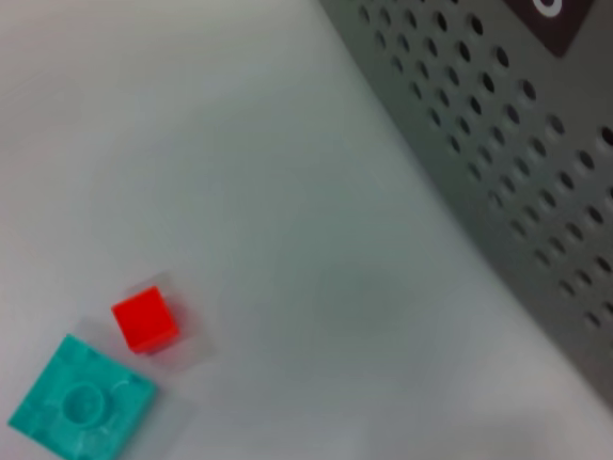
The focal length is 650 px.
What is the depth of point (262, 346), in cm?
20.7
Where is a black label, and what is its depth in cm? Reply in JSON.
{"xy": [554, 17], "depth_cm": 12.1}
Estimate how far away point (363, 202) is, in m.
0.222
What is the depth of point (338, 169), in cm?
22.6
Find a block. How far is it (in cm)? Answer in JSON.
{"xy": [87, 401], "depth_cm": 19.6}
